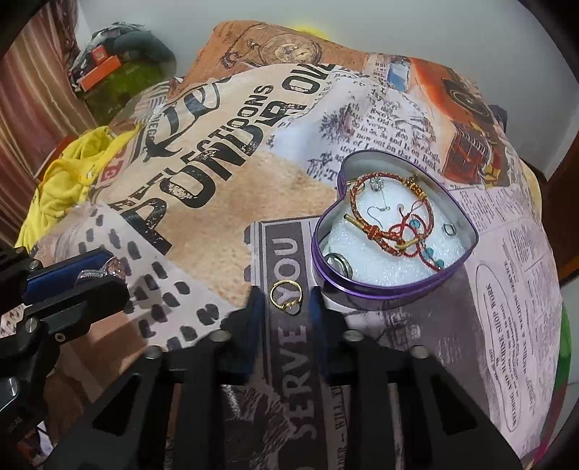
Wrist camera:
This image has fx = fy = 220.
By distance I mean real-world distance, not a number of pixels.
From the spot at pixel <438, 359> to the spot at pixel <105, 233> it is 21 centimetres.
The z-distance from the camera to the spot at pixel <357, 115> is 18 centimetres.
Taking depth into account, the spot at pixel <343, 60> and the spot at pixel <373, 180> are 43 centimetres apart.
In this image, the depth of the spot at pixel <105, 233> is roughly 11 centimetres.
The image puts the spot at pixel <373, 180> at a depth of 14 centimetres.
